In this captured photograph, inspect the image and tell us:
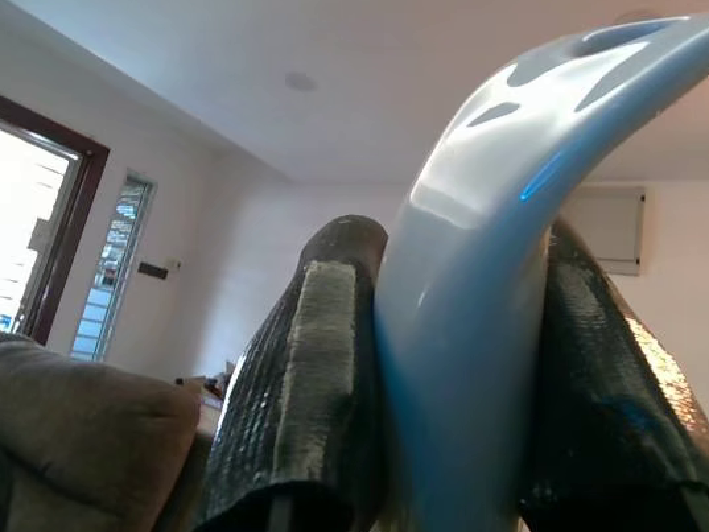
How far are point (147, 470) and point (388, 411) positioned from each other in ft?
3.11

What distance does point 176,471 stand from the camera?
906 millimetres

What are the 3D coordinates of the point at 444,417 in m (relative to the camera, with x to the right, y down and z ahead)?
(0.010, 0.017, 0.060)

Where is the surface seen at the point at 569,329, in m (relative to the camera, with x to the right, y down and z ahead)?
(0.024, 0.007, 0.060)

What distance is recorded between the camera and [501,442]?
0.203 feet

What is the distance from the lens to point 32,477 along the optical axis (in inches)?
34.04

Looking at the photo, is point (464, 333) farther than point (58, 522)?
No

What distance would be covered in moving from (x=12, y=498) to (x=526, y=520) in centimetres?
101.1

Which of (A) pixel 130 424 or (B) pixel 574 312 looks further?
(A) pixel 130 424

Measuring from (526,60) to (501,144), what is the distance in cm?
1.9

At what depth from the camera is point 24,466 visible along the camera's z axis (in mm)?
871

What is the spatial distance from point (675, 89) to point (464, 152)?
0.081 feet

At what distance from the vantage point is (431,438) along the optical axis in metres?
0.06

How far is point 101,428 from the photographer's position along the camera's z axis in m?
0.90

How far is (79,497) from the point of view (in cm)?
85.0

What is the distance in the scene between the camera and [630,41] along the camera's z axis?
0.209ft

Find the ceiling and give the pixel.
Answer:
(383, 48)
